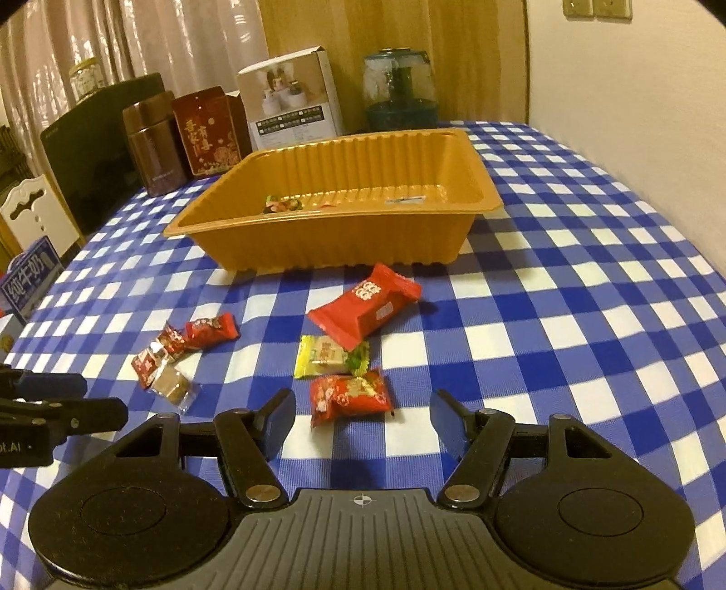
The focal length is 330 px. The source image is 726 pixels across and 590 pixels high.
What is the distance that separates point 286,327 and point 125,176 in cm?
94.1

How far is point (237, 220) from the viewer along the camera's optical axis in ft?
0.790

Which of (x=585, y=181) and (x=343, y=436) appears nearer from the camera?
(x=343, y=436)

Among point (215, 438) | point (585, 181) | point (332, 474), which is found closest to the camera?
point (215, 438)

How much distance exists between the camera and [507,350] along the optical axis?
0.653 ft

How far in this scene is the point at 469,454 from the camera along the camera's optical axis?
7.3cm

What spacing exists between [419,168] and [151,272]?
1.121 ft

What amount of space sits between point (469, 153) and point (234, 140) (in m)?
0.430

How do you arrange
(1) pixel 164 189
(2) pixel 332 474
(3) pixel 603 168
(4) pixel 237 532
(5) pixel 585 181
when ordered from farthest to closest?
(1) pixel 164 189 → (3) pixel 603 168 → (5) pixel 585 181 → (2) pixel 332 474 → (4) pixel 237 532

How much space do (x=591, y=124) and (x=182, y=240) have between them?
63.2 cm

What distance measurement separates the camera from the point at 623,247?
0.257 meters

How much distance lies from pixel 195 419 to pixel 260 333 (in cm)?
7.9

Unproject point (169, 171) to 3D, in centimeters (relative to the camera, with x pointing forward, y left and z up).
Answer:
(52.6, 36.5, 26.8)

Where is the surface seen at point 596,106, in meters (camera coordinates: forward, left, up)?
(0.356, -0.362, 0.319)

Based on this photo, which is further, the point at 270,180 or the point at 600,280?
the point at 270,180

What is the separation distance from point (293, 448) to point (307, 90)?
493 millimetres

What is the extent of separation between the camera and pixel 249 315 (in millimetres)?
260

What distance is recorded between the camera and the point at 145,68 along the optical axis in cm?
101.3

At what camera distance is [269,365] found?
0.714 ft

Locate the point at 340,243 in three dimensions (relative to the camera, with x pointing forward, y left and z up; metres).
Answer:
(0.260, 0.017, 0.054)

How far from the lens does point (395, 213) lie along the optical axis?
0.710 ft

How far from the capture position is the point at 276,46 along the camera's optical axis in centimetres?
47.5
